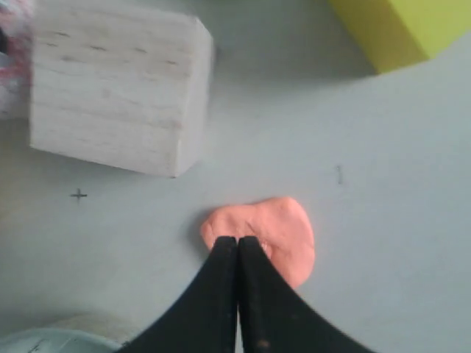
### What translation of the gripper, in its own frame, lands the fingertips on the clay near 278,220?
right: 24 mm; down: 29 mm; forward: 78 mm

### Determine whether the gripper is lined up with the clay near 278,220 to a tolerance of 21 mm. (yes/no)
no

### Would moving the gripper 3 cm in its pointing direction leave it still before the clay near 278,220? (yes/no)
yes

